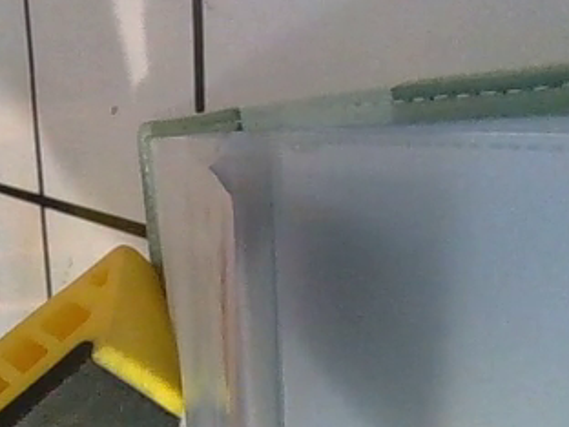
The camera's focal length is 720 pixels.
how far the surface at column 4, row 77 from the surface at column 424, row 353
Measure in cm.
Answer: ~20.1 centimeters
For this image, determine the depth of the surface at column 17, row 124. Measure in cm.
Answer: ~25.3 centimeters
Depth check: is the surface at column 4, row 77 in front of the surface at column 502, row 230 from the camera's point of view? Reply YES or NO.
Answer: NO
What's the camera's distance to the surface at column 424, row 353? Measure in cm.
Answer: ~11.5 centimeters
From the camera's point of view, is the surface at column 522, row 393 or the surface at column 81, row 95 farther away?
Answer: the surface at column 81, row 95
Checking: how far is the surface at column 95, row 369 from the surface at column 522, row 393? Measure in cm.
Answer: ~8.3 centimeters
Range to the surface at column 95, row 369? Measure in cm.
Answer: ~14.4 centimeters
